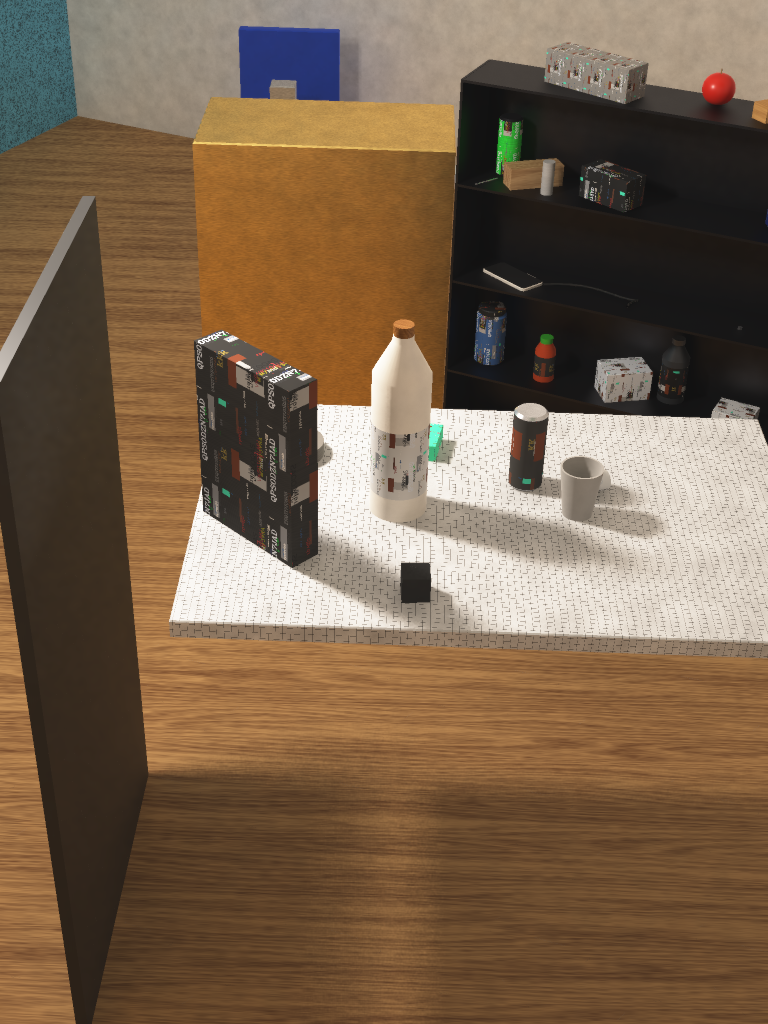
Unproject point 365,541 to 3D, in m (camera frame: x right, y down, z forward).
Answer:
(-0.027, 0.044, 2.136)

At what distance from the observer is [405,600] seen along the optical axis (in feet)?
6.60

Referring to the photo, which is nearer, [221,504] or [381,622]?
[381,622]

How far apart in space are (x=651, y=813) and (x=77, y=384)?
58.61 inches

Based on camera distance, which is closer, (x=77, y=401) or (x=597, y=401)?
(x=77, y=401)

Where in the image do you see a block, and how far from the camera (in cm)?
[415,583], 199.7 cm

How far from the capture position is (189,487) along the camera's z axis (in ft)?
12.78

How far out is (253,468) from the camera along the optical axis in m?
2.05

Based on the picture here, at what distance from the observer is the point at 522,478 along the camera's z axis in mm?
2243

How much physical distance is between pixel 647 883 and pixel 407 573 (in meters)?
1.11

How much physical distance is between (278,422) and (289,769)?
1245 millimetres

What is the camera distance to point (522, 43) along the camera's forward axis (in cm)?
532.6

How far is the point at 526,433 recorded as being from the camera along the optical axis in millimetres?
2198

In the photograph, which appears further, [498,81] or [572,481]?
[498,81]

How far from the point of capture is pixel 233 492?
2108 millimetres

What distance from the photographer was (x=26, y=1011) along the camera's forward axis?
2503mm

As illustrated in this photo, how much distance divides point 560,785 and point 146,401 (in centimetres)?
189.8

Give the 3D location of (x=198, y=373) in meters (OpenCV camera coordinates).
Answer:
(-0.265, -0.198, 2.052)

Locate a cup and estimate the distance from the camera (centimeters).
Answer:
[580,486], 215.0 centimeters
